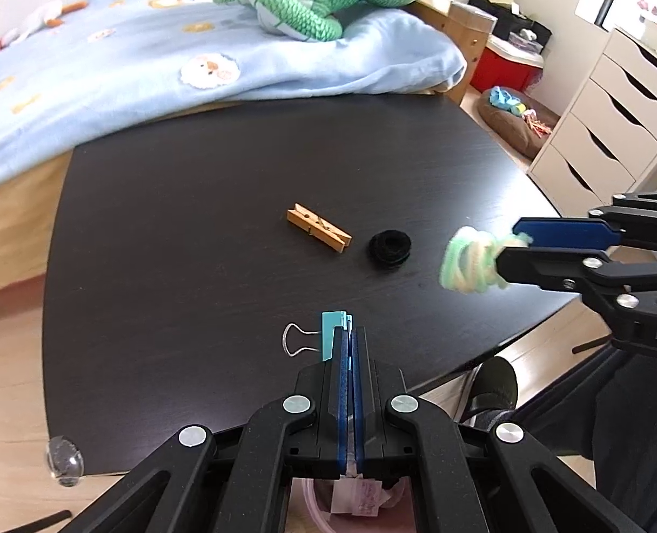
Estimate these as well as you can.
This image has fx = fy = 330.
### what depth is the dark table near 184,216 at
(in centimeters) No need to be exact. Just the number.
29

### Locate the wooden clothespin and estimate the distance from the camera (centimeters).
319,226, 29 cm

### How far off is the black chenille coil near 389,247 from the spot at pixel 125,372 (centimeters)? No need to be exact. Just the number.
24

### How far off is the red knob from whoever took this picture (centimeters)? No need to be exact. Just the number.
no red knob in view

### Along the viewing direction, how far away is the spot at pixel 522,345 (centimeters)? No need to be exact. Just the number.
68

### Checking: how far is the spot at pixel 435,253 from my camera right now (centimeters)? No need to be exact. Just the number.
30

